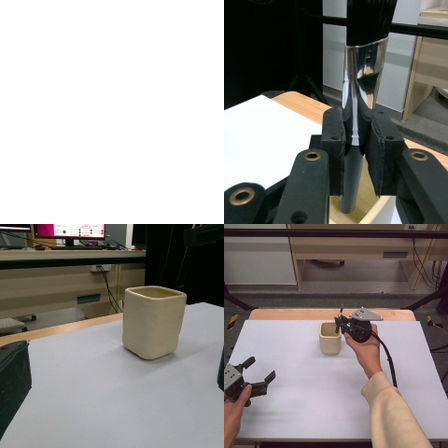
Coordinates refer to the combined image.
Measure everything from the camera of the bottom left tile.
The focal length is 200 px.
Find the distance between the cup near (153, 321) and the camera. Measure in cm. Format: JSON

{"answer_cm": 30.2}

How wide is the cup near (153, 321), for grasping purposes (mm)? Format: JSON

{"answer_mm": 94}

